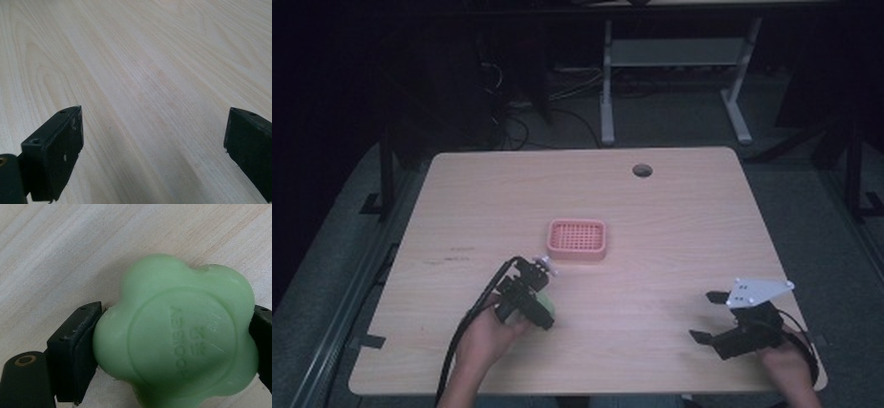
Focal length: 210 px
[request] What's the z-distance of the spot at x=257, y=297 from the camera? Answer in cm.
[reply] Around 10.4 cm.
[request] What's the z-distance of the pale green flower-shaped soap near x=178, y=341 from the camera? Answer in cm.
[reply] Around 6.9 cm.
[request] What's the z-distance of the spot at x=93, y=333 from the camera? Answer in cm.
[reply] Around 7.9 cm.
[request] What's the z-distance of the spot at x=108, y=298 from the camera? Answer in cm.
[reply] Around 10.7 cm.
